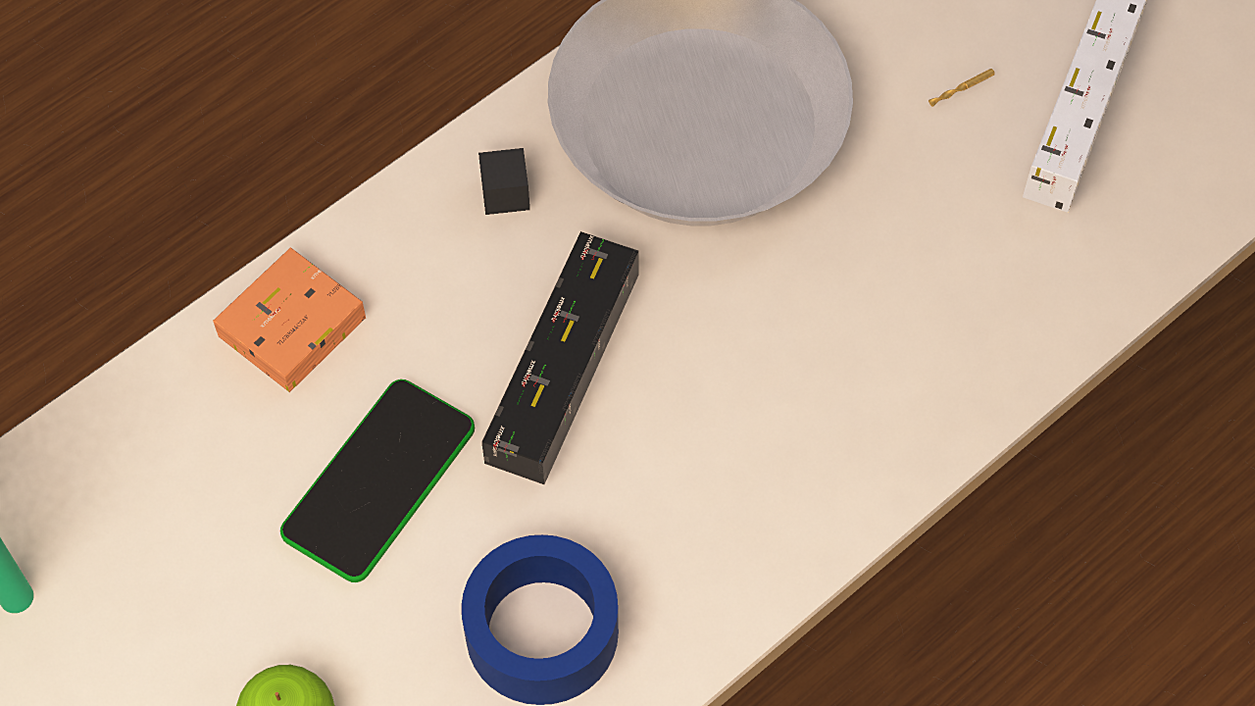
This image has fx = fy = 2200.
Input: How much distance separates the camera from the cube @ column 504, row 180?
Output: approx. 1.70 metres
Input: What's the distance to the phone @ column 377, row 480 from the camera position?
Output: approx. 1.60 metres
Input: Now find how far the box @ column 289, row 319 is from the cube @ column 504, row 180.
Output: approx. 0.20 metres
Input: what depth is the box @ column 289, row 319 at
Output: approx. 1.65 metres
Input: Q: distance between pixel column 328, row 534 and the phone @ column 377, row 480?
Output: approx. 0.05 metres
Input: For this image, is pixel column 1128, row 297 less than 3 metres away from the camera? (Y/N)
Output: Y
